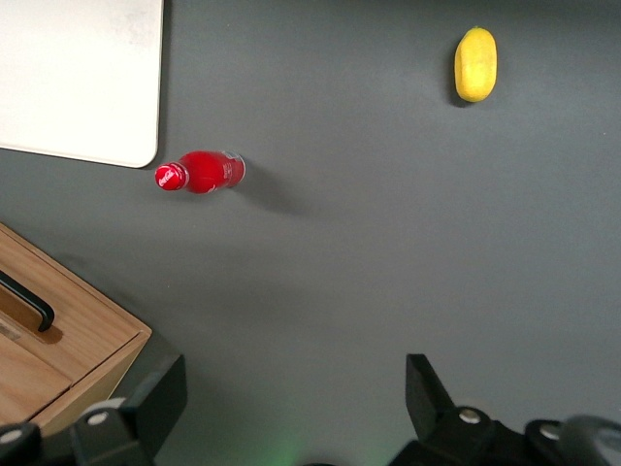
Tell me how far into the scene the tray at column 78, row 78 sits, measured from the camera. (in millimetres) approx. 540 mm
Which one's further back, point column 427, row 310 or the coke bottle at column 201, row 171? point column 427, row 310
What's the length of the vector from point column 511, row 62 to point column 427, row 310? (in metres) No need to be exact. approx. 0.36 m
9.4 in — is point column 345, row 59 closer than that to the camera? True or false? false
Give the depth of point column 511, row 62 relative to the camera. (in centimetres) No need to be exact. approx. 49 cm
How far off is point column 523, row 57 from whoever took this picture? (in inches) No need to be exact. approx. 19 in
